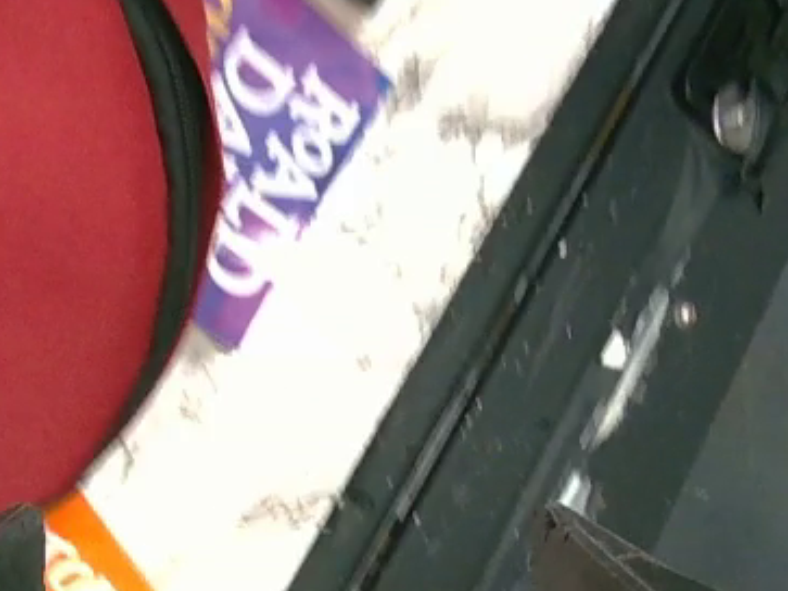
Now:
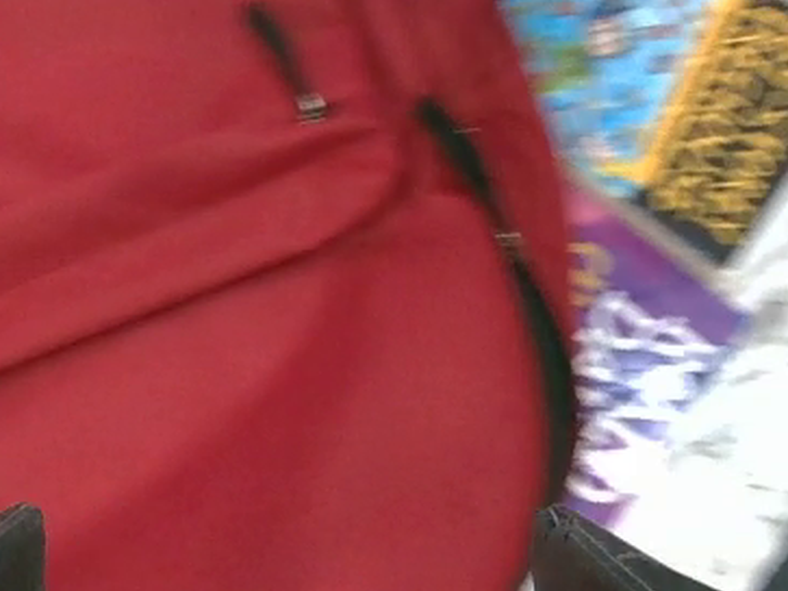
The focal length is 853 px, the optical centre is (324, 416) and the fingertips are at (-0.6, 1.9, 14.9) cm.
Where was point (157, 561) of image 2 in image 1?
out of view
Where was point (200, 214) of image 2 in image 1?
out of view
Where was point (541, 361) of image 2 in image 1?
[164, 104]
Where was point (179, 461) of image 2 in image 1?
out of view
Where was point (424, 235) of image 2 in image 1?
out of view
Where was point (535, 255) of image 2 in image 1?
out of view
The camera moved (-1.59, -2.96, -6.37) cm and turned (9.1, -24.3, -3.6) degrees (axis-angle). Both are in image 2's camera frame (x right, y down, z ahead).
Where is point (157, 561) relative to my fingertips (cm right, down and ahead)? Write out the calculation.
In image 1: out of view, so can't triangulate
Depth by eye ≈ 30.3 cm
Right of the camera = (x − centre x) × depth / focal length = (157 − 324) × 30.3 / 853 = -5.9 cm
Down from the camera = (y − centre y) × depth / focal length = (561 − 416) × 30.3 / 853 = 5.2 cm
Offset = (right, down, depth) − fingertips = (-5.9, 5.2, 30.3) − (-0.6, 1.9, 14.9) = (-5.3, 3.3, 15.4) cm
Between the fingers? no
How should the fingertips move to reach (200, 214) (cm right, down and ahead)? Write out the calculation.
In image 1: out of view, so can't triangulate
Depth by eye ≈ 30.9 cm
Right of the camera = (x − centre x) × depth / focal length = (200 − 324) × 30.9 / 853 = -4.5 cm
Down from the camera = (y − centre y) × depth / focal length = (214 − 416) × 30.9 / 853 = -7.3 cm
Offset = (right, down, depth) − fingertips = (-4.5, -7.3, 30.9) − (-0.6, 1.9, 14.9) = (-3.9, -9.2, 16.0) cm
Between the fingers? no
